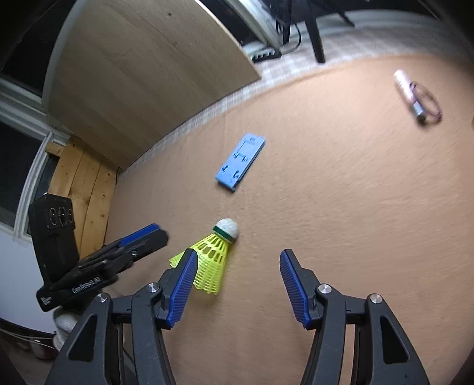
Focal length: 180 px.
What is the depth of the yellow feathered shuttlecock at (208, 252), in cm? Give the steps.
Physical size ≈ 4.0 cm
Endpoints: (191, 246), (226, 258)
Size in pixels = √((226 - 191)² + (258 - 246)²) = 37 px
Distance = focal length · physical size / size in pixels = 180 · 4.0 / 37 = 19.5 cm
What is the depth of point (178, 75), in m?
0.275
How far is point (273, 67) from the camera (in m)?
0.265
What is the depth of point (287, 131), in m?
0.207
